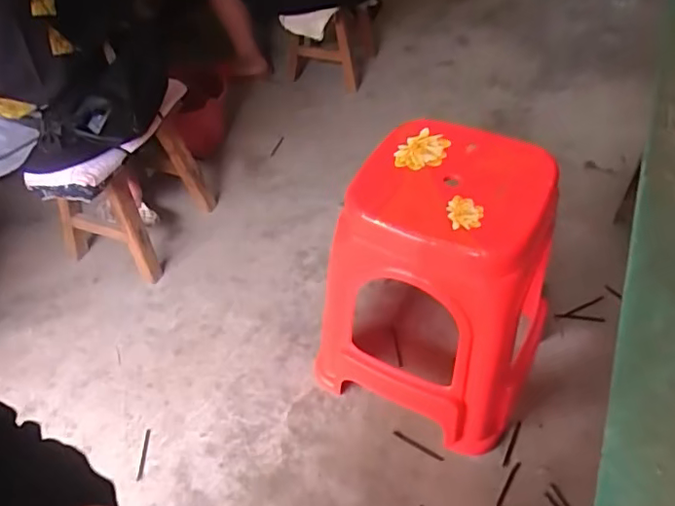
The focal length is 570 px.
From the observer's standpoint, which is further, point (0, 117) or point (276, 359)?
point (276, 359)

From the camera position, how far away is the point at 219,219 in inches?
60.25

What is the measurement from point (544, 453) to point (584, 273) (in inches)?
19.33

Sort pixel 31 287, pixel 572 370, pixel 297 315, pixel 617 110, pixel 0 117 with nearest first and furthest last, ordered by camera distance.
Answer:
pixel 0 117 < pixel 572 370 < pixel 297 315 < pixel 31 287 < pixel 617 110

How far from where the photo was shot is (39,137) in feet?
3.496

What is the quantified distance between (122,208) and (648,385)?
1.147 m

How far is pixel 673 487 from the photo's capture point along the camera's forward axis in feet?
1.482

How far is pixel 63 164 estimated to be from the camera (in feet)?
3.642

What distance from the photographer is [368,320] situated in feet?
4.350

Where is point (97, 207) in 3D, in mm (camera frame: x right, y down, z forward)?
(-637, -120, 1492)

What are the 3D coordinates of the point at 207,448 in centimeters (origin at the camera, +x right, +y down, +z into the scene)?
(-25.4, 38.2, 110.9)

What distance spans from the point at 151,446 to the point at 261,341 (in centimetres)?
30.9

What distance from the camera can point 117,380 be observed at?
3.989 feet

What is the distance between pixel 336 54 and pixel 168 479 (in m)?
1.302

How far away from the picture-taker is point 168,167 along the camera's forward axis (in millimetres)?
1529

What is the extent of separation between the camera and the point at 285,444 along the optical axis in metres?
1.105

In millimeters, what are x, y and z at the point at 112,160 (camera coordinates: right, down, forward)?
(-463, -191, 1156)

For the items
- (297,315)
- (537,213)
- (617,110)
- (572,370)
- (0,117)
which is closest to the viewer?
(537,213)

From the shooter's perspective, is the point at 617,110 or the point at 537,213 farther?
the point at 617,110

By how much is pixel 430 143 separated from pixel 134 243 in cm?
79.4

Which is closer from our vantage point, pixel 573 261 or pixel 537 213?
pixel 537 213

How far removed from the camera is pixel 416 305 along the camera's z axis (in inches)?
50.99

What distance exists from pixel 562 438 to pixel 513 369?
22.1 centimetres
